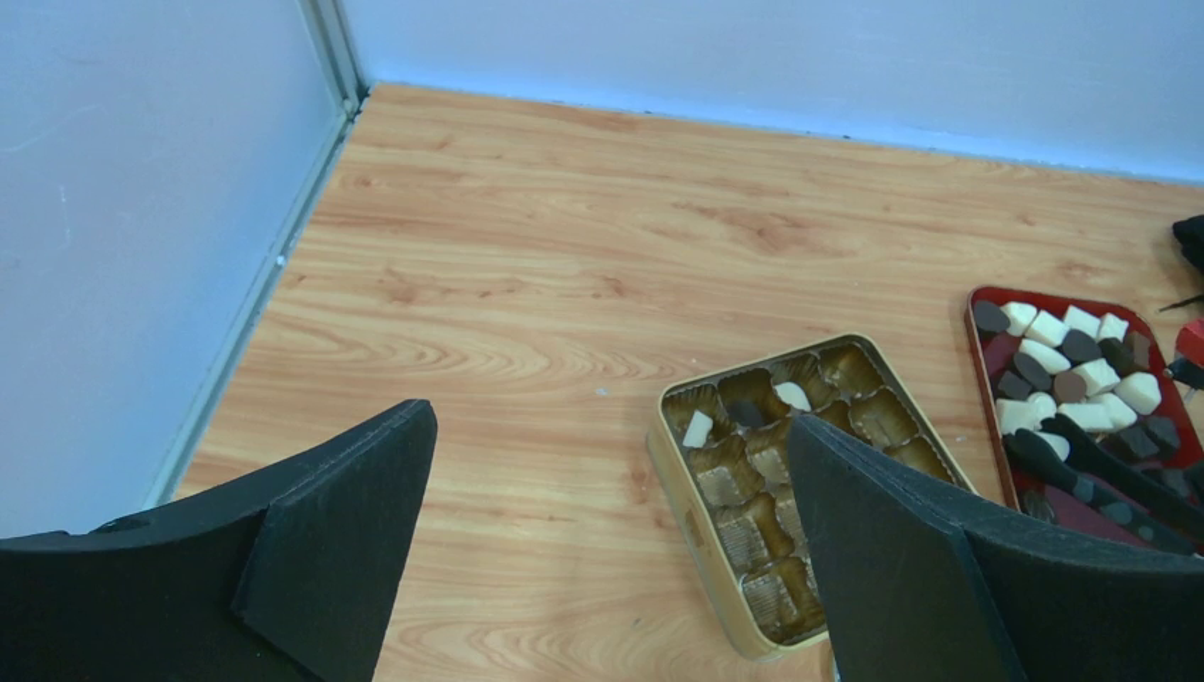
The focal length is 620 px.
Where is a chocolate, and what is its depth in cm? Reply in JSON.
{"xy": [1025, 365], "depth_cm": 50.8}
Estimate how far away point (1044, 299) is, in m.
0.559
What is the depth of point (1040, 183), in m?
0.663
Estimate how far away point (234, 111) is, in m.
0.515
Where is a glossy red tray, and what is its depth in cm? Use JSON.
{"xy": [1001, 294], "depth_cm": 55.6}
